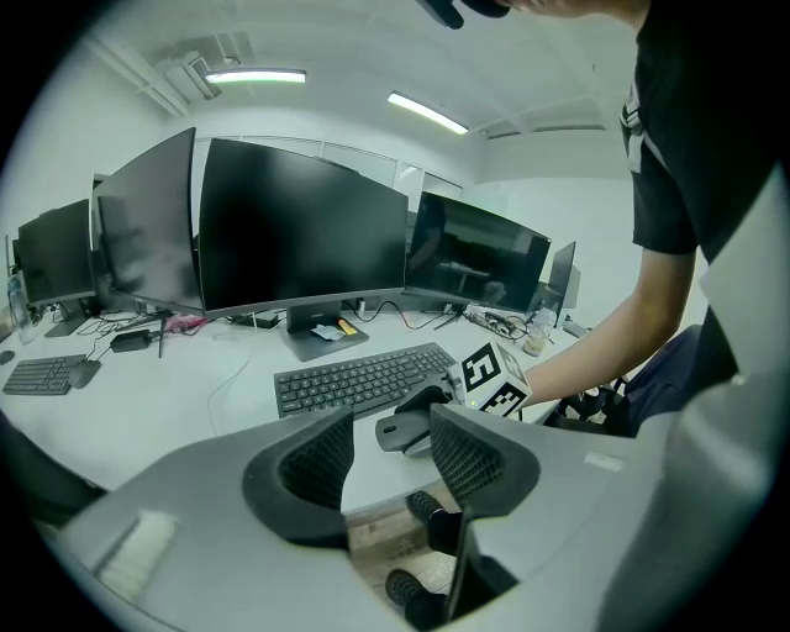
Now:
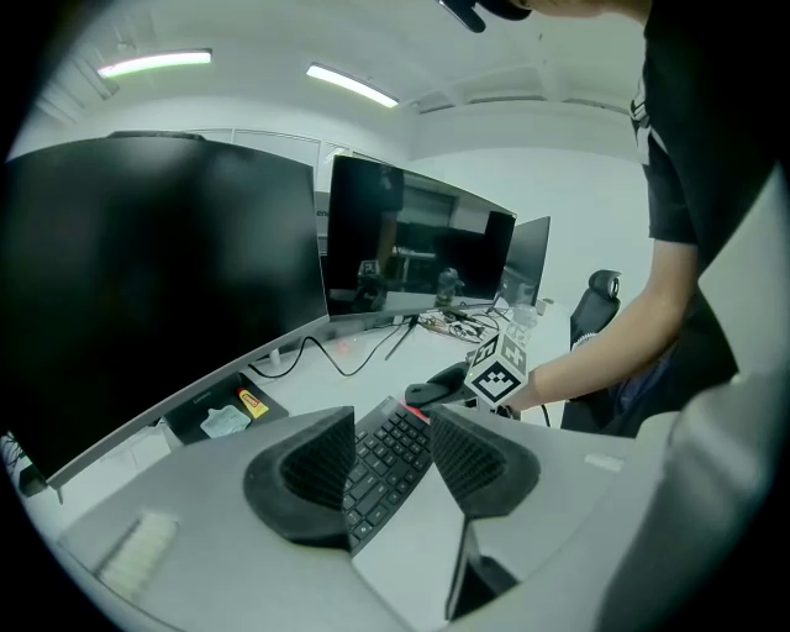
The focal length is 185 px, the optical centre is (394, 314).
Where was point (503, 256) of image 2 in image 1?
[538, 273]
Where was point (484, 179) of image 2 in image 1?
[546, 207]
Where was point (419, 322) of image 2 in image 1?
[463, 314]
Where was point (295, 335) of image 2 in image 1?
[386, 291]
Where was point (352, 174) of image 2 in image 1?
[432, 204]
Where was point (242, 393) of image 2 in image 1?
[341, 321]
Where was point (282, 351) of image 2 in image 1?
[366, 308]
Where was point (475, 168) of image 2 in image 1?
[538, 195]
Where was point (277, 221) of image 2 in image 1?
[389, 225]
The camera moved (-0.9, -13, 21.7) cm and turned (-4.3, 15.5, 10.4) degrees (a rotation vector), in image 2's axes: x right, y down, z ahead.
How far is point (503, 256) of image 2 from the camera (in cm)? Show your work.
In image 1: (538, 273)
Lens distortion: too large to triangulate
Estimated depth ~ 60.7 cm
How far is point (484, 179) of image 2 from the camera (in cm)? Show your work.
In image 1: (546, 207)
Lens distortion: too large to triangulate
Estimated depth ~ 216.6 cm
